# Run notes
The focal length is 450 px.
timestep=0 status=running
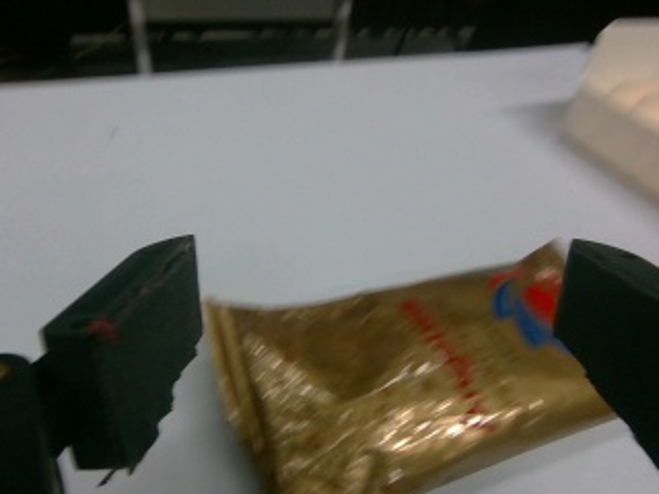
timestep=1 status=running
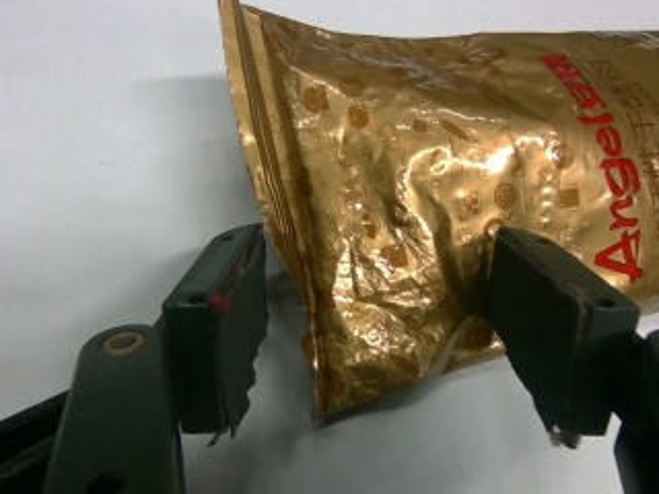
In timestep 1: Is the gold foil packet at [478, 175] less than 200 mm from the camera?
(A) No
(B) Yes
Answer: B
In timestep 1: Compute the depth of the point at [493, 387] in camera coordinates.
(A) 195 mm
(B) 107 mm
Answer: B
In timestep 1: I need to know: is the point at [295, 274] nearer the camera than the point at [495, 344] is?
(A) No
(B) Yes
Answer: B
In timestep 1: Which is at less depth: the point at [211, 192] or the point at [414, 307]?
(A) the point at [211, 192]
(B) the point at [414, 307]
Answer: B
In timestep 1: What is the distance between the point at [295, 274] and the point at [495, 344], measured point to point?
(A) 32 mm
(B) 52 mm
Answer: B
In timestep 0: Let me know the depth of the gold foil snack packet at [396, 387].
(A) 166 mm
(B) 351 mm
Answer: A
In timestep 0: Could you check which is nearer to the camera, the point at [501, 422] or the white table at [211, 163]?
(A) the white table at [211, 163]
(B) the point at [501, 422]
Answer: B
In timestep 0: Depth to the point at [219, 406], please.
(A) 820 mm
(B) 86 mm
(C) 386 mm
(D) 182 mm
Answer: D
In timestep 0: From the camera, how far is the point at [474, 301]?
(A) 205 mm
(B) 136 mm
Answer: A
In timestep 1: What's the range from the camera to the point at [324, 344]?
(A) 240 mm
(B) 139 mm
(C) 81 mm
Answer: C
